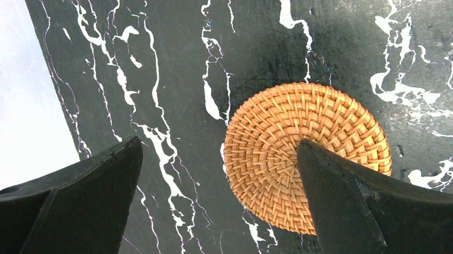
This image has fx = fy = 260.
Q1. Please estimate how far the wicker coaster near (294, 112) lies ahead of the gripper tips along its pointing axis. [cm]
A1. Around 1.3 cm

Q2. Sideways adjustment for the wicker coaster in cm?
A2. Right: 4.3 cm

